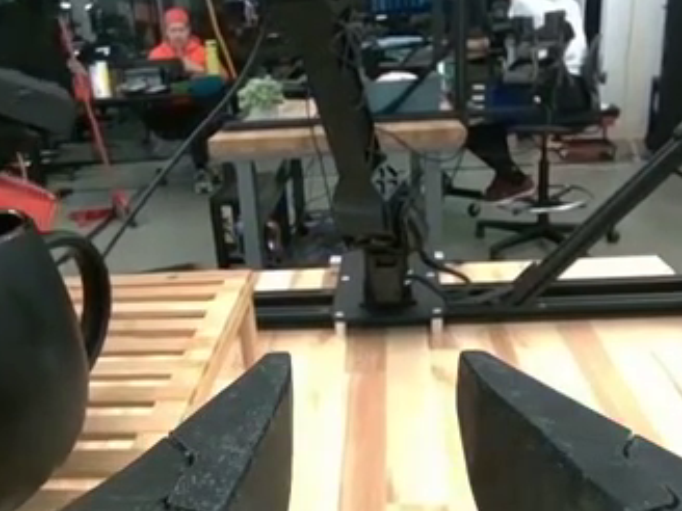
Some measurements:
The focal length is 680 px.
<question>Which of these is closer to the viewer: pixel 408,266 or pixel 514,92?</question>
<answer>pixel 408,266</answer>
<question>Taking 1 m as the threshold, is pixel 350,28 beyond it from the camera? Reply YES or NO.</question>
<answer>NO</answer>
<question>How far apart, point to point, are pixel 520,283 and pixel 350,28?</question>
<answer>0.37 m</answer>
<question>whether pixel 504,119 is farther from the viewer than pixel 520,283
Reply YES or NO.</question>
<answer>YES</answer>
